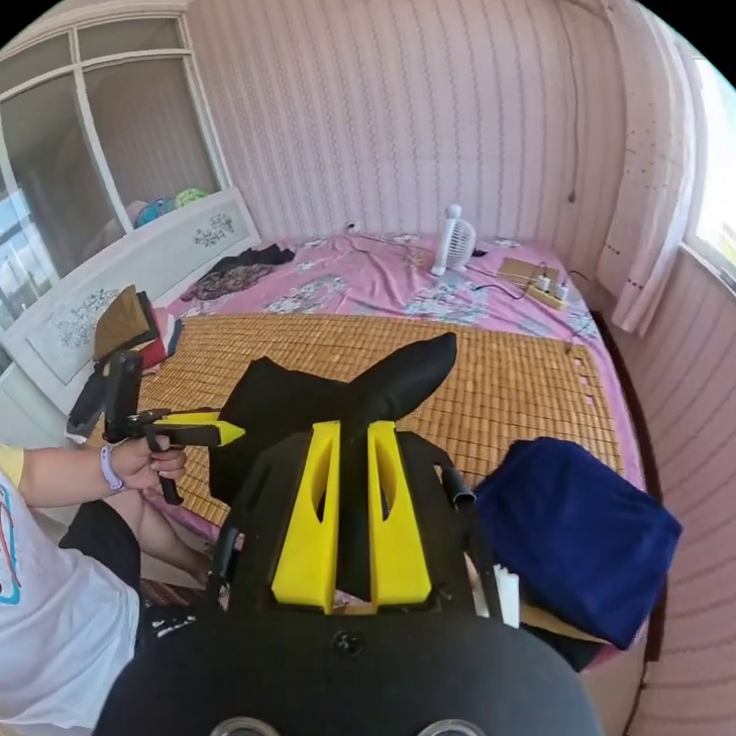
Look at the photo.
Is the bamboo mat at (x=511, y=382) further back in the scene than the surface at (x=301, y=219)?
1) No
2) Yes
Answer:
1
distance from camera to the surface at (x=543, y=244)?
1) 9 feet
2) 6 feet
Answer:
2
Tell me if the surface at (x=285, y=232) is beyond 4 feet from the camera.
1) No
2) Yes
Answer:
2
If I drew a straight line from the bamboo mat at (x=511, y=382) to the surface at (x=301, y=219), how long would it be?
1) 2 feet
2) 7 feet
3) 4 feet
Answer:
2
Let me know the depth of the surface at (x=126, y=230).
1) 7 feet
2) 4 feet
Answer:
2
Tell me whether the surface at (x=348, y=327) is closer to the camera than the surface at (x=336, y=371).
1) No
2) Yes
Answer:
1
